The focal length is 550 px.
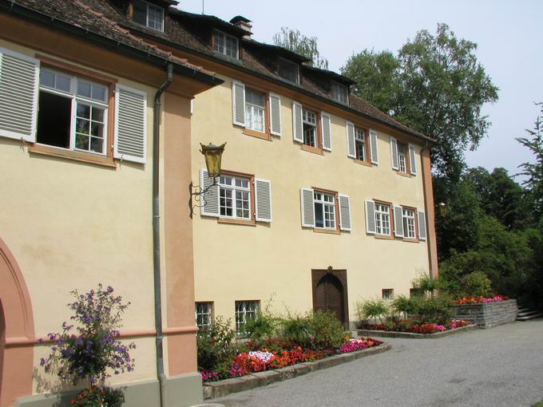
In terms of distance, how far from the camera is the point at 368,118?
20.4 meters

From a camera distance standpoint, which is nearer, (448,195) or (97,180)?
(97,180)

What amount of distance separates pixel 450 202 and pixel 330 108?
54.2 feet

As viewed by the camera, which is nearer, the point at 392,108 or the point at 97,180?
the point at 97,180

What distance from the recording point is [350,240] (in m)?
18.9

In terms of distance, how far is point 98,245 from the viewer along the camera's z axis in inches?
328

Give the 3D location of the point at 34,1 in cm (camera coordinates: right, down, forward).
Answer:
(-364, -311, 842)

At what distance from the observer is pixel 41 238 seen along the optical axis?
763cm

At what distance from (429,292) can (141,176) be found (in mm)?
15990

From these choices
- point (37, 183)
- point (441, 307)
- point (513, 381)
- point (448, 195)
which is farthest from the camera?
point (448, 195)

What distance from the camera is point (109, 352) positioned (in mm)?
7605

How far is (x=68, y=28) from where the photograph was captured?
810 cm

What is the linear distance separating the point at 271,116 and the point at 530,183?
11790 millimetres

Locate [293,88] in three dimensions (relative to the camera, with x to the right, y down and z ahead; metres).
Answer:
(0.68, -3.60, 17.08)

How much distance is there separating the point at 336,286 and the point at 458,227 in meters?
16.7

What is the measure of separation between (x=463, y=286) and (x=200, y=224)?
14.5m

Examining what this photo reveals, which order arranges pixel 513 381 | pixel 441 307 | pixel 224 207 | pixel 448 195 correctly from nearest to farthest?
1. pixel 513 381
2. pixel 224 207
3. pixel 441 307
4. pixel 448 195

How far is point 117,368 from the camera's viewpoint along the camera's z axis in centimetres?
786

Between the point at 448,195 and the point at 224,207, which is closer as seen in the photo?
the point at 224,207

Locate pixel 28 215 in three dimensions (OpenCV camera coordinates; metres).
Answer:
(-3.34, 0.16, 7.53)

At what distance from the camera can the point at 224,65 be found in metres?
15.0

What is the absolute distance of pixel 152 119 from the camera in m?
9.48

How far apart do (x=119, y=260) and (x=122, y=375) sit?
1733mm
